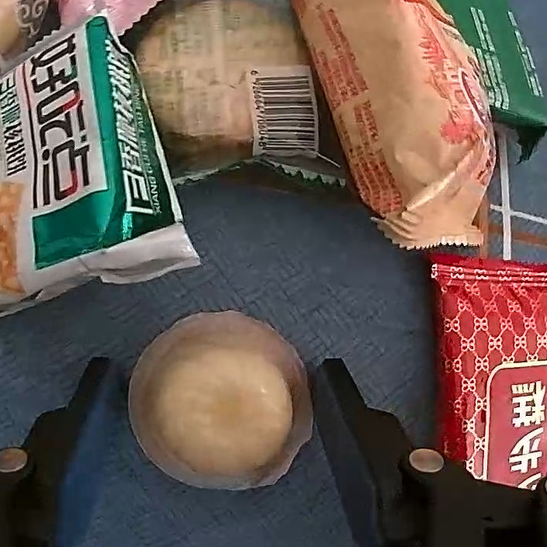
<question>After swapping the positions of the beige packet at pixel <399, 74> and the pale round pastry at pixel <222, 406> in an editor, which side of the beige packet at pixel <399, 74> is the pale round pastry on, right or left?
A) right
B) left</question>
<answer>A)</answer>
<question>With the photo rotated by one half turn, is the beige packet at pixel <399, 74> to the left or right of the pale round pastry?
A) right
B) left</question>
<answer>B)</answer>
